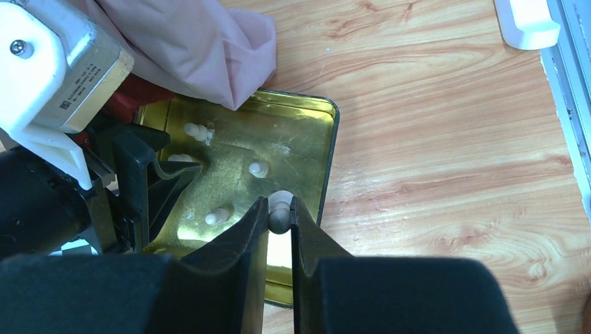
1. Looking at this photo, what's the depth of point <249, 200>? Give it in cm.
~29.0 cm
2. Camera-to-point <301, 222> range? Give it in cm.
~10.6 cm
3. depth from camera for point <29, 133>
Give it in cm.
~9.9 cm
